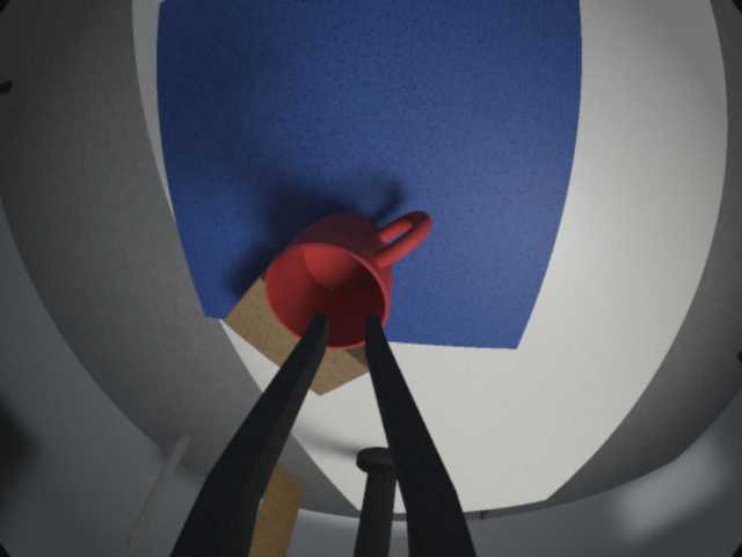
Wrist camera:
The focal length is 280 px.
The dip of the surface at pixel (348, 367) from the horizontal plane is 0 deg.
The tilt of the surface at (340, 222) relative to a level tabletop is 85 deg.
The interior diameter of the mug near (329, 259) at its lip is 71 mm.
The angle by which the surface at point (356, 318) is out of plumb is 3 deg.
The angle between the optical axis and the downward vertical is 32 deg.
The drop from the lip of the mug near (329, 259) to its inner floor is 57 mm.
